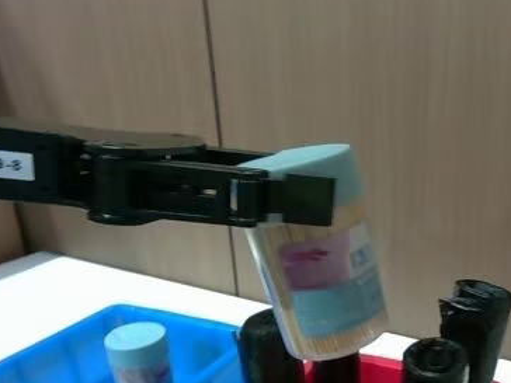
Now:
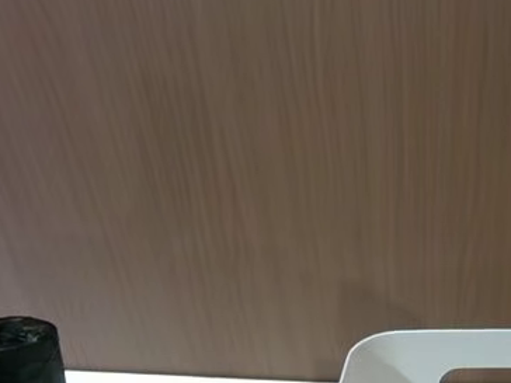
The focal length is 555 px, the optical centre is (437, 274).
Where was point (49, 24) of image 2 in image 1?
[484, 88]
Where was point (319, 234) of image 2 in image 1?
out of view
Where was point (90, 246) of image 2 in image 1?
[452, 245]
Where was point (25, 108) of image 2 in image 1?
[444, 142]
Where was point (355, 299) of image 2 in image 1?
out of view
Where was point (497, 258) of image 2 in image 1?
out of view
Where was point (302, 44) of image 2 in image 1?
out of view
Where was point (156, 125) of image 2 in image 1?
out of view
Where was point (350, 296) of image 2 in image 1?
out of view
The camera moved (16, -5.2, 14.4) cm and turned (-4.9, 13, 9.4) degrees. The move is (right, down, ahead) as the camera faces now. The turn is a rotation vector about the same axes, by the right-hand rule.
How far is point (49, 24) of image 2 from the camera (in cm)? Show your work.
Same point in image 1: (484, 88)
Lens distortion: small
With the camera's turn undone = (484, 88) rotated by (4.9, -13, -9.4) degrees = (321, 36)
Parallax in x = 321 - 49 = 272 px
Pixels from centre = 321 - 437 = -116 px
Depth = (focal length * move right - pixels from centre * move ahead) / parallax = (555 * 16 - (-116) * 14.4) / 272 = (8880 - (-1670.4)) / 272 = 10550.4 / 272 = 38.8 cm
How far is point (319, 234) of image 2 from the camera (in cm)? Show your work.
Same point in image 1: out of view, so can't triangulate
Depth ≈ 44.1 cm
